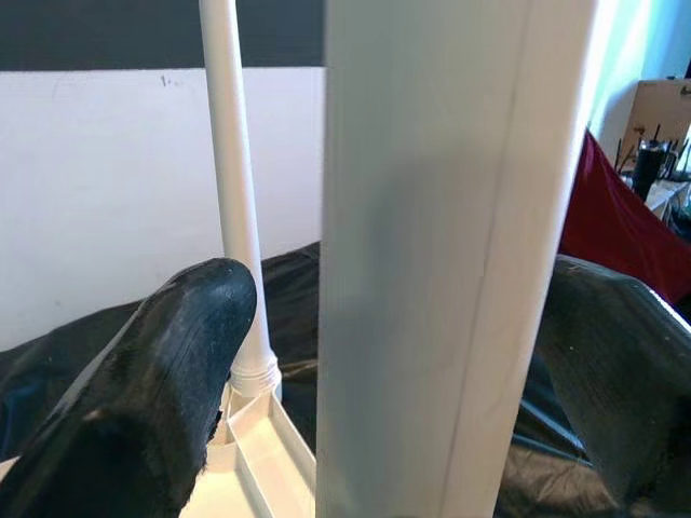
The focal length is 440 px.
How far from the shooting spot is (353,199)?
7.2 centimetres

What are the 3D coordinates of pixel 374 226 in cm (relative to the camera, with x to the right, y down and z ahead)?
(0.4, -0.5, 6.9)

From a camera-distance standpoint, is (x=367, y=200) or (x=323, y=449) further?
(x=323, y=449)

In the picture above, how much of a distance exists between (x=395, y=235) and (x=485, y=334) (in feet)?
0.07

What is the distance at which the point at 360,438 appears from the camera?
0.08 meters

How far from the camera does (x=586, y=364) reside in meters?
0.07

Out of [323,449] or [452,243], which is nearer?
[452,243]

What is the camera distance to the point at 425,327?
7.0 cm

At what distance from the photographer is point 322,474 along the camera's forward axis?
94 millimetres

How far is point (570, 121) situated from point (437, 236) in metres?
0.02

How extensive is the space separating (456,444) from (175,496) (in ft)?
0.16

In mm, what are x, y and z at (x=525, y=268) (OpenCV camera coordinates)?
(27, 1, 68)

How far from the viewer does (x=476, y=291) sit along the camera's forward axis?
67 millimetres

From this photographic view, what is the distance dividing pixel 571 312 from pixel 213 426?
6.9 cm

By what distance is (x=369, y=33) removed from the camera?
0.07m

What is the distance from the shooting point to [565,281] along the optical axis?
0.08 metres

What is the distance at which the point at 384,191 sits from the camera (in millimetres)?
67

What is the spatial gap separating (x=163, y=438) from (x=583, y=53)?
3.08 inches

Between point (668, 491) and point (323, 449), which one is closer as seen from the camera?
point (668, 491)

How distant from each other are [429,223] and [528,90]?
22mm

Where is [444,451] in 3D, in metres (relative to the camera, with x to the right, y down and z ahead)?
(0.017, 0.035, 0.081)
